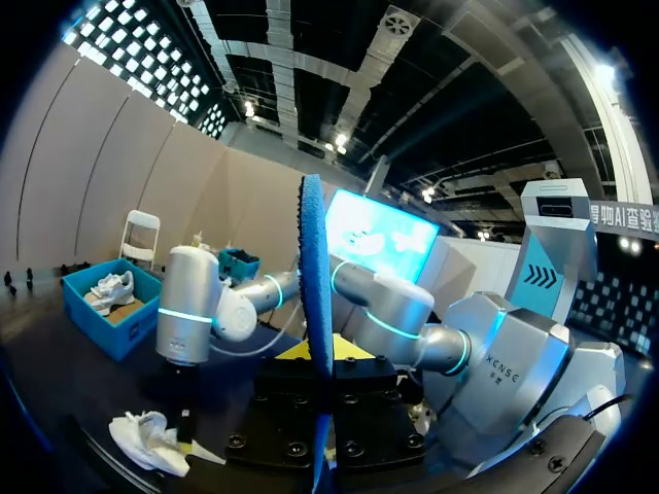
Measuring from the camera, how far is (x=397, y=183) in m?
7.548

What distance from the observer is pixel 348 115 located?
16.012 ft

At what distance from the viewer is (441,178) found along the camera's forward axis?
6.169 m

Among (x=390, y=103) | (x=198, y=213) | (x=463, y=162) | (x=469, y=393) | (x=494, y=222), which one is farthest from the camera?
(x=494, y=222)

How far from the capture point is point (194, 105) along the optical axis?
4793 millimetres

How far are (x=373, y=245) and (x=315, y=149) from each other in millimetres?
6877

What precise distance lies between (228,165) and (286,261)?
4.674ft

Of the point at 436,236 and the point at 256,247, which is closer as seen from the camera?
the point at 436,236

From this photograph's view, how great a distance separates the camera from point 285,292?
43.9cm

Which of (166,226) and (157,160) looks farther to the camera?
(166,226)

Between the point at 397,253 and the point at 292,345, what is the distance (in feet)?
3.906

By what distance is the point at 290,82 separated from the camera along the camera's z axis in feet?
13.858

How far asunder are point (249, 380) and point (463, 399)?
67.6 cm

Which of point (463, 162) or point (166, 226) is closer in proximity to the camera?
point (166, 226)

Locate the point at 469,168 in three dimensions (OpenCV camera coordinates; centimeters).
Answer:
(407.8, -242.4, 498.4)

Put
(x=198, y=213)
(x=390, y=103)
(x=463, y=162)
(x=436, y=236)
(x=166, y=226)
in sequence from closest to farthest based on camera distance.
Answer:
(x=436, y=236), (x=166, y=226), (x=198, y=213), (x=390, y=103), (x=463, y=162)

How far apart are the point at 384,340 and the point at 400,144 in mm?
6431

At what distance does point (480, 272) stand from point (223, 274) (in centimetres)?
299.8

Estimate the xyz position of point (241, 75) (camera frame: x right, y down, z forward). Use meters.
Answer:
(-2.512, -5.149, 4.407)

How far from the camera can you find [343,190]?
6.831 ft

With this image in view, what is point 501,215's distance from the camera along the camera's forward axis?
5.724m

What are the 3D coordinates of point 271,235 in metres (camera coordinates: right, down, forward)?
(-0.629, -0.190, 2.376)

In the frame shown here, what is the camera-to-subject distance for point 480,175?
4.936 m
